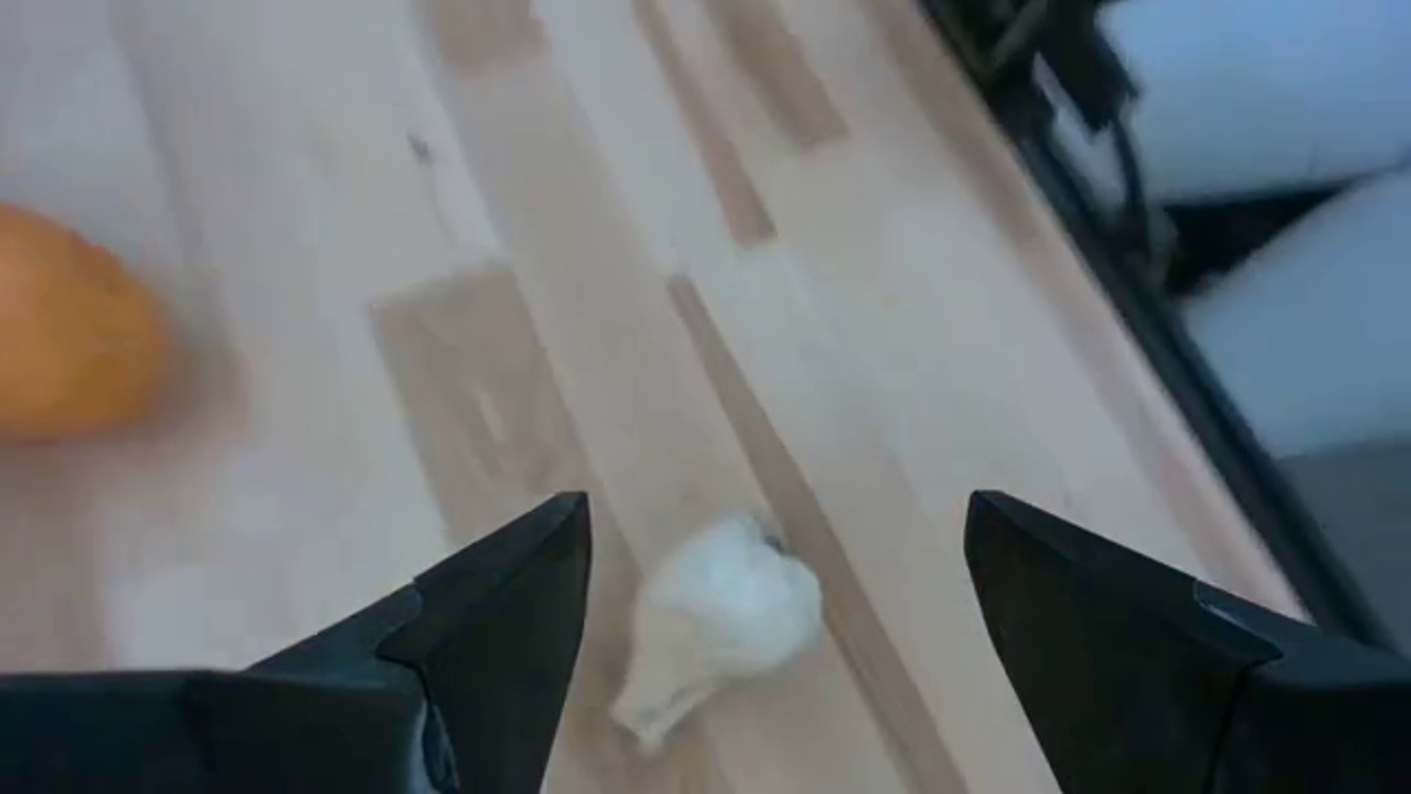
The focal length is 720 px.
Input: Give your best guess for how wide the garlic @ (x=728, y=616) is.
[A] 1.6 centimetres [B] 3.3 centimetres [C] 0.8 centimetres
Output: B
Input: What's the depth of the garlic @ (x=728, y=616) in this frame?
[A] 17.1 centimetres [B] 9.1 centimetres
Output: A
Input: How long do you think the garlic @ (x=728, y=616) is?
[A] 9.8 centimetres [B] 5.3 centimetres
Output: B
